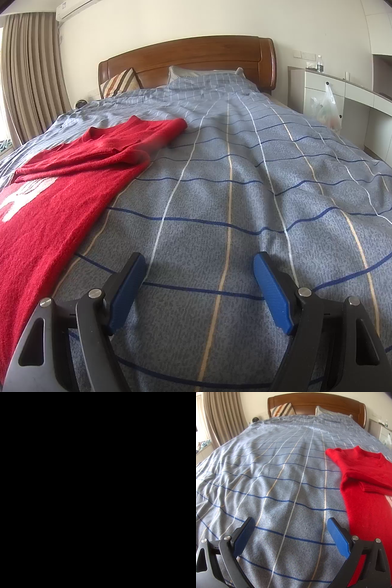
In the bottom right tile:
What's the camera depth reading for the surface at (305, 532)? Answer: That's 108 mm.
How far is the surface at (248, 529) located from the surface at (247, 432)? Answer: About 860 mm apart.
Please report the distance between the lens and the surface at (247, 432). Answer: The depth is 636 mm.
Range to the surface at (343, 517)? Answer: Looks like 117 mm.
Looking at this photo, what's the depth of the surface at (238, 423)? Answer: Approximately 1405 mm.
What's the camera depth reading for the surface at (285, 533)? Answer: Estimated at 109 mm.
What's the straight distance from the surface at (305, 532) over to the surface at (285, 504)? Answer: Straight line: 50 mm.
